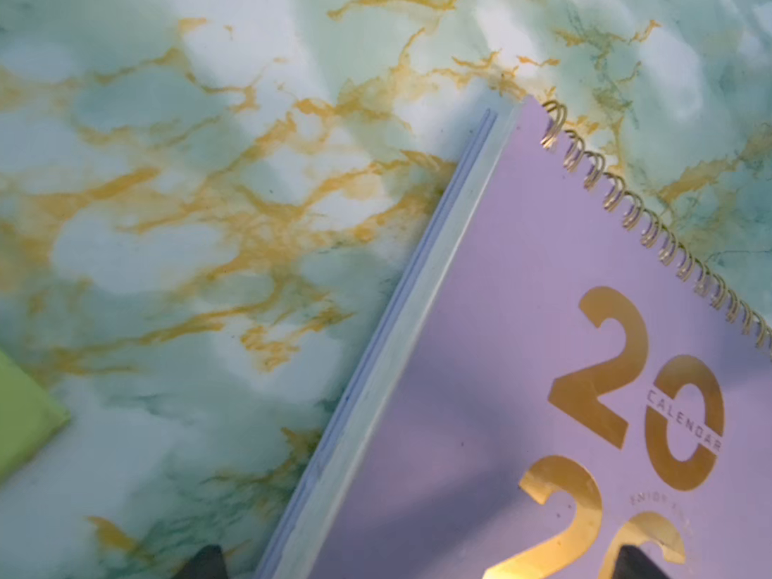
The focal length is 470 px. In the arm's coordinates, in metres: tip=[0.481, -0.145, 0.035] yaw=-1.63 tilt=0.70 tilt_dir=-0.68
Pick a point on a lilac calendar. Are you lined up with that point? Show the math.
Lilac calendar: pixel (477, 492)
Going straight down, the gripper lands at: (395, 558)
Gap right in the picture ≈ 0.020 m
Gap up in the picture ≈ 0.010 m
Picture right, in the arm's axes = (cos(yaw), sin(yaw)) = (cos(-1.63), sin(-1.63)) = (-0.059, -0.998)
Picture up, in the arm's axes = (-sin(yaw), cos(yaw)) = (0.998, -0.059)
Move = gap right × picture right + gap up × picture up = 0.020 × (-0.059, -0.998) + 0.010 × (0.998, -0.059) = (0.009, -0.021) m
New position = tip + move = (0.481, -0.145) + (0.009, -0.021) = (0.490, -0.166) m
Length of the move = √(0.009² + (-0.021)²) = 0.023 m
Lined up (within 0.02 m)? 0.023 ≥ 0.02, so no
